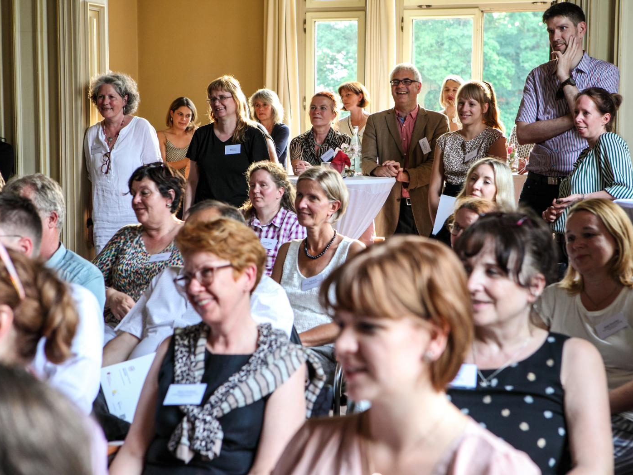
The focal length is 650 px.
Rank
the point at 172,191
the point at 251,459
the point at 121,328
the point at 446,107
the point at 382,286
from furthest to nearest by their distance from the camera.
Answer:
the point at 446,107
the point at 172,191
the point at 121,328
the point at 251,459
the point at 382,286

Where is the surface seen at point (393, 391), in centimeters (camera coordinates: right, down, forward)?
(12, 25, 103)

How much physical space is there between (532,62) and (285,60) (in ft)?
10.8

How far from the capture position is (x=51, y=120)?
5.70 metres

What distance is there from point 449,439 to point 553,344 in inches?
26.3

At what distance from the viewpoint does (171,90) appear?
9.07m

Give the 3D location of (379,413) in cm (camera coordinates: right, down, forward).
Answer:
(11, 29, 108)

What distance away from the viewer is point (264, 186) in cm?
389

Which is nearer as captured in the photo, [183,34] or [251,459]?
[251,459]

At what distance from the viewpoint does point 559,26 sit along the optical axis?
12.0ft

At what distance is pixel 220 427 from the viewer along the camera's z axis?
160 centimetres

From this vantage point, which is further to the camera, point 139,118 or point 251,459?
point 139,118

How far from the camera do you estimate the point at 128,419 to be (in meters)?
2.22

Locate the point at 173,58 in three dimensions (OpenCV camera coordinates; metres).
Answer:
(-1.99, -2.48, 9.03)

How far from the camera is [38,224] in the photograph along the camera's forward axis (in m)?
2.05

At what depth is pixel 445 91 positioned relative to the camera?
6.42 metres

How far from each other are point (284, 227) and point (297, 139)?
1711mm

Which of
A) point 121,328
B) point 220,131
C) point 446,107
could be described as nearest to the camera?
point 121,328

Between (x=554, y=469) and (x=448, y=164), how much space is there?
3296mm

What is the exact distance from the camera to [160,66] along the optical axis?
907 centimetres

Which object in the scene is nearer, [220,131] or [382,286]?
[382,286]

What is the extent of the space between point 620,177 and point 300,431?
2757mm

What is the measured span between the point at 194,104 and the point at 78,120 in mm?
3581
